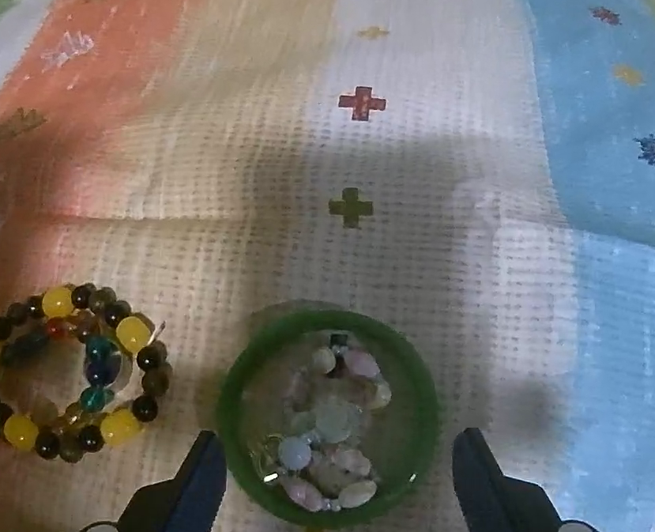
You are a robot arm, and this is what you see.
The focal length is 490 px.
Can you tell how far the point at [342, 45] is from the camera? 23.0 cm
Can you tell how far the point at [532, 81] is from the camera? 21.4 cm
Can you tell how far the point at [247, 333] is from the camera? 17.0 cm
Can you tell how far the point at [479, 275] is from the camera? 16.8 cm
Can you tell how far the point at [367, 115] is from the camera? 20.5 cm
Can you tell how far the point at [632, 354] is from the camera? 15.1 cm
Estimate the camera's range to the point at [423, 164]. 19.1 cm
What's the 3D distance the point at [247, 333] to the point at [342, 45]? 15.3 cm
